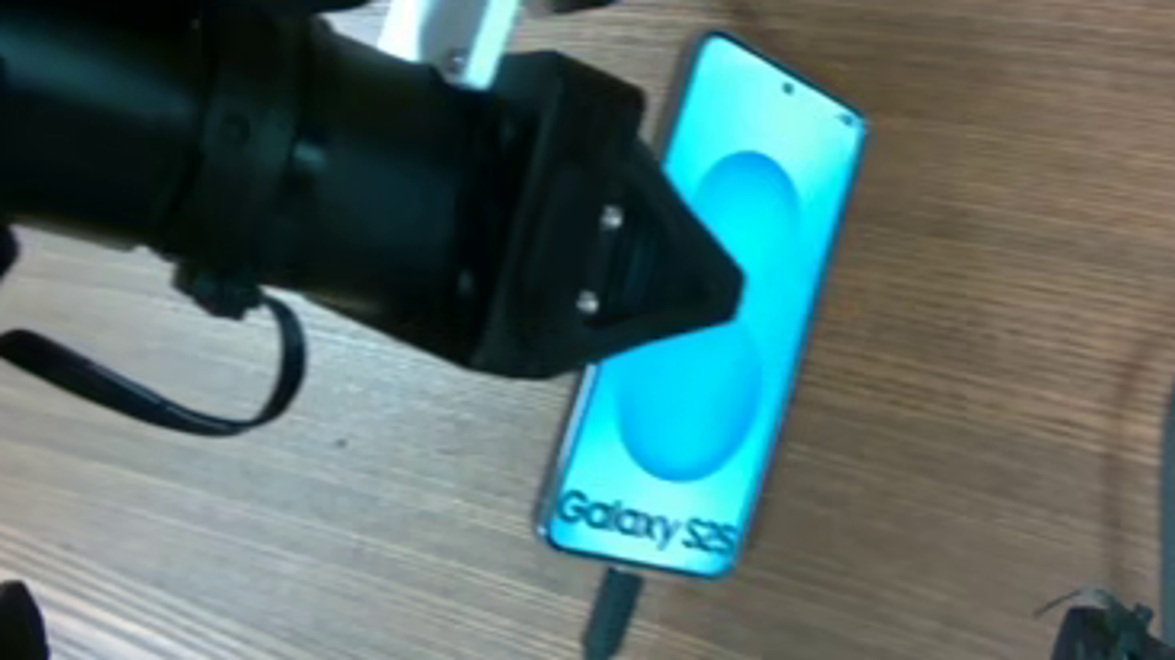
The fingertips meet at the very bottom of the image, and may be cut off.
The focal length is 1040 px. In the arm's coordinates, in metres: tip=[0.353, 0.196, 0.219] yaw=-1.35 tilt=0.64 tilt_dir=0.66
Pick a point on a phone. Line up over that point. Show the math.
Phone: at (654, 485)
Spot straight below the gripper: (783, 495)
Gap right in the image ≈ -0.031 m
Gap up in the image ≈ 0.005 m
Image right, in the arm's axes = (cos(yaw), sin(yaw)) = (cos(-1.35), sin(-1.35)) = (0.219, -0.976)
Image up, in the arm's axes = (-sin(yaw), cos(yaw)) = (0.976, 0.219)
Move = gap right * image right + gap up * image up = -0.031 * (0.219, -0.976) + 0.005 * (0.976, 0.219) = (-0.002, 0.031) m
Target = tip + move = (0.353, 0.196) + (-0.002, 0.031) = (0.351, 0.227) m
Distance to move = sqrt((-0.002)^2 + 0.031^2) = 0.031 m
Already lined up (within 0.02 m)? 0.031 >= 0.02, so no
